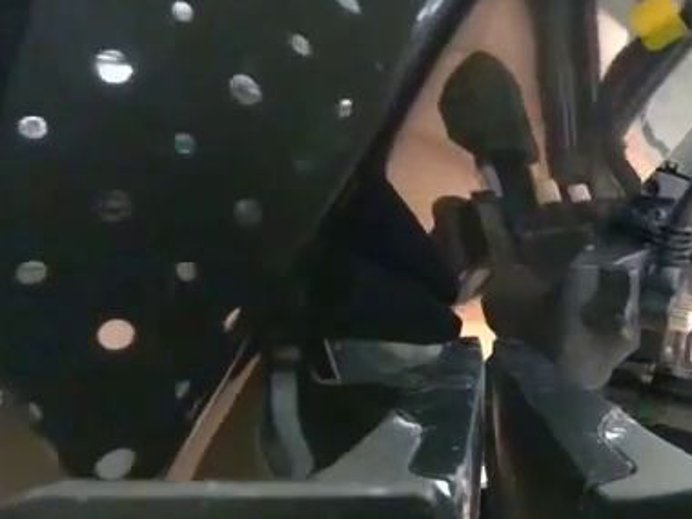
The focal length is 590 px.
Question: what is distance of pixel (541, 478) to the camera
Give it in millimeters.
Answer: 74 mm.

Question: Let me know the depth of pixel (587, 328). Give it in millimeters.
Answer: 141 mm.

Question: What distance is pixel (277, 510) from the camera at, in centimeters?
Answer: 3.5 cm.

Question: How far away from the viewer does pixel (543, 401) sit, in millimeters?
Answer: 74 mm.

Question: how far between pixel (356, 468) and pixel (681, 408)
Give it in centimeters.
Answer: 15.9 cm.

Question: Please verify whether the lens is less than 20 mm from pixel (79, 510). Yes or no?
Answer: No.

